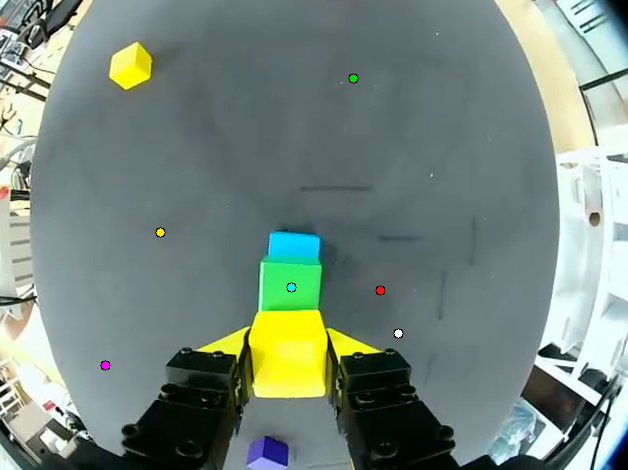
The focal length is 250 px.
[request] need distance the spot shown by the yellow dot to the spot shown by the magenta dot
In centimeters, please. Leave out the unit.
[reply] 17.9
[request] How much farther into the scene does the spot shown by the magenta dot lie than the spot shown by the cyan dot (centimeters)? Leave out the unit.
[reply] 4.9
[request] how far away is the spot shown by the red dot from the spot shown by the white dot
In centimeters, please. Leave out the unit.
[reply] 4.3
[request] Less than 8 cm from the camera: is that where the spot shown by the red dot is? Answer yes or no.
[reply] No.
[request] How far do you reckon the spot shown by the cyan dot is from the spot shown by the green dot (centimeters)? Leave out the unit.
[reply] 16.5
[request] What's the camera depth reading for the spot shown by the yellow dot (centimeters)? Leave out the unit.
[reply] 16.6
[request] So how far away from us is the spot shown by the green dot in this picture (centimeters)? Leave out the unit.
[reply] 16.9
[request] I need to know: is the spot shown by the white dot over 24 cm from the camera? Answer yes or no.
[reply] No.
